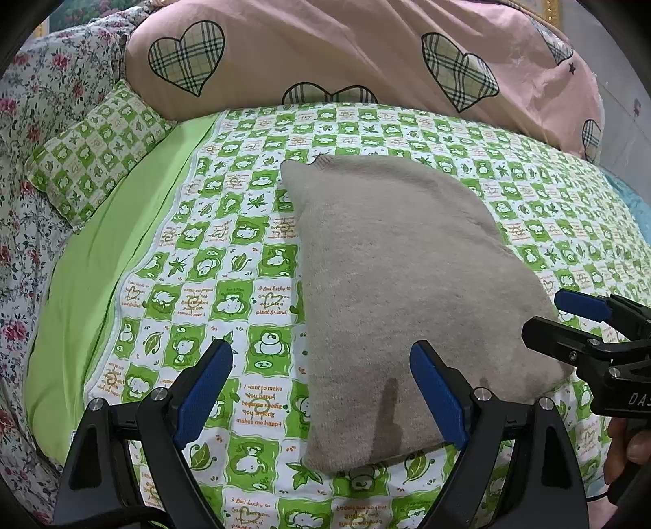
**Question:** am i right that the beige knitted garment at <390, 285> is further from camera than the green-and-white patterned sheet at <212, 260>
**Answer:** No.

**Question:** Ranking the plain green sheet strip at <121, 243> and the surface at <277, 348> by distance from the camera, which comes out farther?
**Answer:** The plain green sheet strip at <121, 243>.

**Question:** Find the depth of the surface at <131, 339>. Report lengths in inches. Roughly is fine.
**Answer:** ~8 inches.

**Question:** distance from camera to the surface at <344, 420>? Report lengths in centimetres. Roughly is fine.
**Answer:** ~13 centimetres.

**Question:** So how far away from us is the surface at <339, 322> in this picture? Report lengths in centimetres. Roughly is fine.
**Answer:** ~15 centimetres.

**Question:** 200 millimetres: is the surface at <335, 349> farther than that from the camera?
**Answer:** No.

